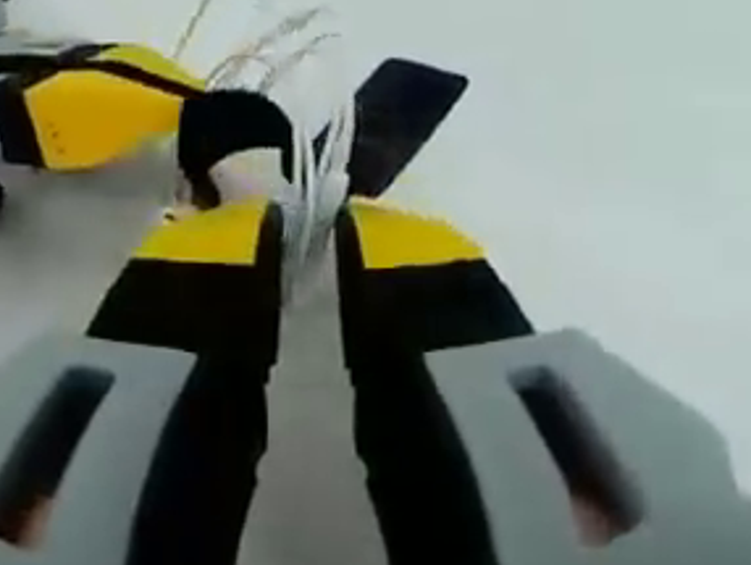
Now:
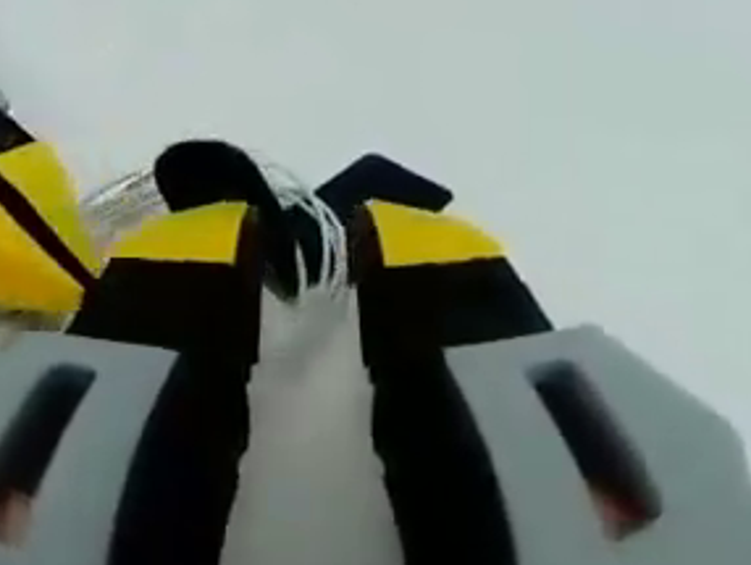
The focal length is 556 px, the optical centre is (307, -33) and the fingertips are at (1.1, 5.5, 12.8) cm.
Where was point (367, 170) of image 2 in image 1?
[388, 74]
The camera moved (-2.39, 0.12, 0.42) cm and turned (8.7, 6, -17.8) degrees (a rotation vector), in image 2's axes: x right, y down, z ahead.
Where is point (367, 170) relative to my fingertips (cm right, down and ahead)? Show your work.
Match in image 1: (388, 74)
Lens distortion: small
Without the rotation = (388, 74) rotated by (-8.7, -6, 17.8) degrees = (281, 174)
Parallax in x = 281 − 367 = -86 px
Pixels from centre = 281 − 307 = -26 px
Depth = (focal length × move right − pixels from centre × move ahead) ÷ parallax = (556 × (-2.39) − (-26) × 0.42) ÷ (-86) = (-1328.84 − (-10.92)) ÷ (-86) = -1317.92 ÷ (-86) = 15.3 cm
Right of the camera ≈ 1.7 cm
Down from the camera ≈ 5.9 cm
From the fingertips = (right, down, depth) − fingertips = (1.7, 5.9, 15.3) − (1.1, 5.5, 12.8) = (0.6, 0.4, 2.5) cm
Would the fingertips close on that exact spot? no
